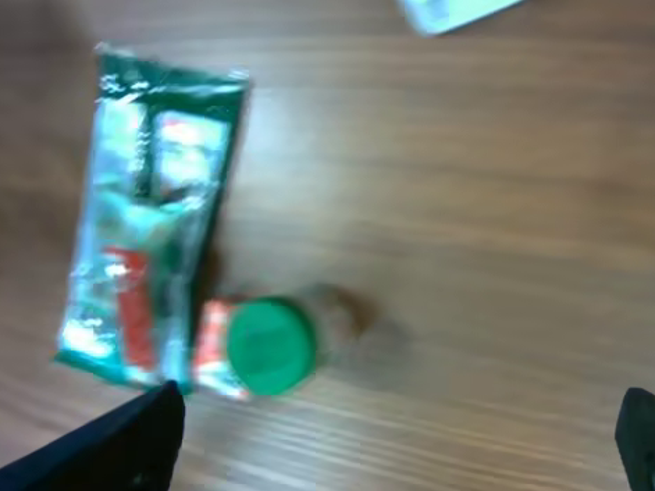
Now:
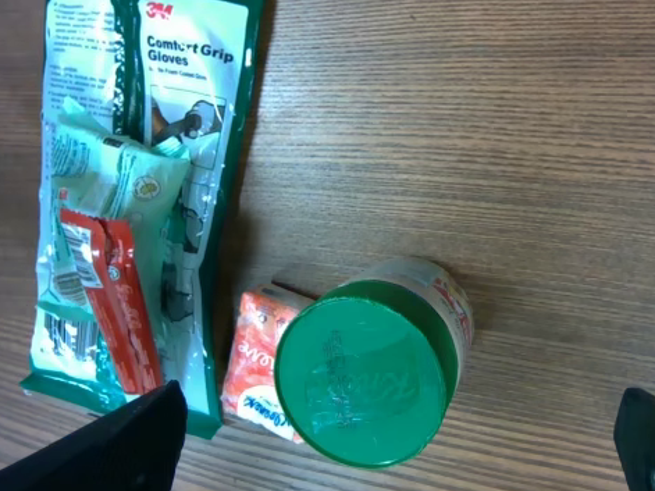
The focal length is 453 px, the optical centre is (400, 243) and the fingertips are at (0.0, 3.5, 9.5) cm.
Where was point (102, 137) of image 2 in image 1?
[128, 200]
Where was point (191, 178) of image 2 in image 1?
[183, 228]
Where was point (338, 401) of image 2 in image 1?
[252, 359]
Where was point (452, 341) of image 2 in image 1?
[323, 331]
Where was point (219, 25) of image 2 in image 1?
[207, 134]
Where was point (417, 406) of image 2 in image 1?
[292, 363]
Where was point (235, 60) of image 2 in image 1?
[216, 156]
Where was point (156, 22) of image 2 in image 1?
[169, 130]
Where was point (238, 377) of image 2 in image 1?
[203, 355]
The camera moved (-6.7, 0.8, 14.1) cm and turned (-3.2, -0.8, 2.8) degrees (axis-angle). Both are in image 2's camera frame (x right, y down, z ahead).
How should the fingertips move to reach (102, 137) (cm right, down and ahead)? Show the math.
Match in image 1: (128, 200)
Lens distortion: small
With the camera's turn undone = (128, 200) rotated by (3.2, 0.8, -2.8) degrees = (133, 188)
Disparity in y = 188 - 137 = 51 px
Pixels from centre = 188 - 243 = -55 px
Depth = (focal length × move down - pixels from centre × move ahead) / disparity = (453 × 0.8 - (-55) × 14.1) / 51 = (362.4 - (-775.5)) / 51 = 1137.9 / 51 = 22.3 cm
Right of the camera ≈ -14.8 cm
Down from the camera ≈ -5.4 cm
Offset = (right, down, depth) - fingertips = (-14.8, -5.4, 22.3) - (0.0, 3.5, 9.5) = (-14.8, -8.9, 12.8) cm
If I closed now, would that point be between the fingertips? no
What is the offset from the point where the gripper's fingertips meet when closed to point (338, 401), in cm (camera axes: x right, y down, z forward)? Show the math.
Match in image 1: (252, 359)
Lens distortion: small
With the camera's turn undone = (252, 359) rotated by (3.2, 0.8, -2.8) degrees = (266, 339)
Disparity in x = 266 - 338 = -72 px
Pixels from centre = 266 - 400 = -134 px
Depth = (focal length × move right - pixels from centre × move ahead) / disparity = (453 × (-6.7) - (-134) × 14.1) / (-72) = (-3035.1 - (-1889.4)) / (-72) = -1145.7 / (-72) = 15.9 cm
Right of the camera = (x - centre x) × depth / focal length = (338 - 400) × 15.9 / 453 = -2.2 cm
Down from the camera = (y - centre y) × depth / focal length = (401 - 243) × 15.9 / 453 = 5.5 cm
Offset = (right, down, depth) - fingertips = (-2.2, 5.5, 15.9) - (0.0, 3.5, 9.5) = (-2.2, 2.0, 6.4) cm
If I closed now, would that point be between the fingertips? no
